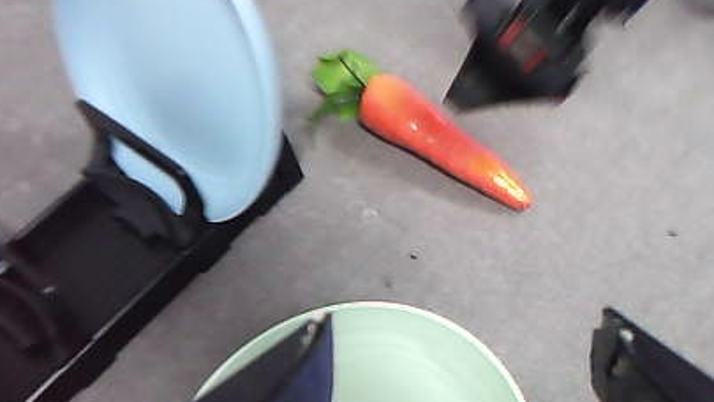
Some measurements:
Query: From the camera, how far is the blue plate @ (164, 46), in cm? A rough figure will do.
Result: 51 centimetres.
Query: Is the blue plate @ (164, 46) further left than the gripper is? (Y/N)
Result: Y.
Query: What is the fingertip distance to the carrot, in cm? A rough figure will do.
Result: 42 centimetres.
